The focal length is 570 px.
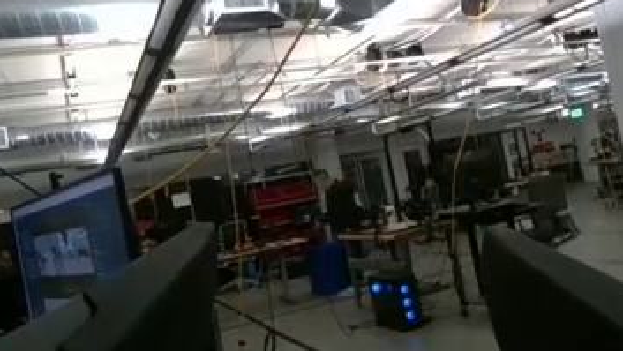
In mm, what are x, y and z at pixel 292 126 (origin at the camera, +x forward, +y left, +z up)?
(5934, 205, 517)

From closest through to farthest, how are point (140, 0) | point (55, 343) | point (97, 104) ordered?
point (55, 343)
point (140, 0)
point (97, 104)

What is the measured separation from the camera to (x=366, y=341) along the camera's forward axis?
15.998 ft

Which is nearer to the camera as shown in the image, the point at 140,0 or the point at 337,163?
the point at 140,0

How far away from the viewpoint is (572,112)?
6.074 meters

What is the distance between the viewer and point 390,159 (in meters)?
5.975

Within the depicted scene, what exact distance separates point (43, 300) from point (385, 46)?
4.909 m

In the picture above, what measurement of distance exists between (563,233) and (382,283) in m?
2.038

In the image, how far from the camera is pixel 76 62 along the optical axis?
16.726 feet

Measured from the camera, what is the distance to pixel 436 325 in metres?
5.036

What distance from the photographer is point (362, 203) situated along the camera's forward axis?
607.7 cm

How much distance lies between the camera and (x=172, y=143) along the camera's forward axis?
573.5cm

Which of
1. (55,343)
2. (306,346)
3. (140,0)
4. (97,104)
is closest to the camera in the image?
(55,343)

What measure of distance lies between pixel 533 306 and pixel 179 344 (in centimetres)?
5.2

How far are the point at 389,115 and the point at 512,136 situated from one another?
4.305ft

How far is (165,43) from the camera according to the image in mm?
3016

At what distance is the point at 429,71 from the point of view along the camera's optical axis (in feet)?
19.245

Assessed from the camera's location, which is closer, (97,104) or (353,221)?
(97,104)

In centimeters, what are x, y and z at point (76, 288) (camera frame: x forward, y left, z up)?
(127.1, 52.3, -25.1)

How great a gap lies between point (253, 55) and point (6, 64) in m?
2.215

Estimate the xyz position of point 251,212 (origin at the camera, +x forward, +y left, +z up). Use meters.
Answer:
(6.046, 0.635, -0.383)

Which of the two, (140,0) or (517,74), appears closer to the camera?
(140,0)

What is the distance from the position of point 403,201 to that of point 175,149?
7.740 feet
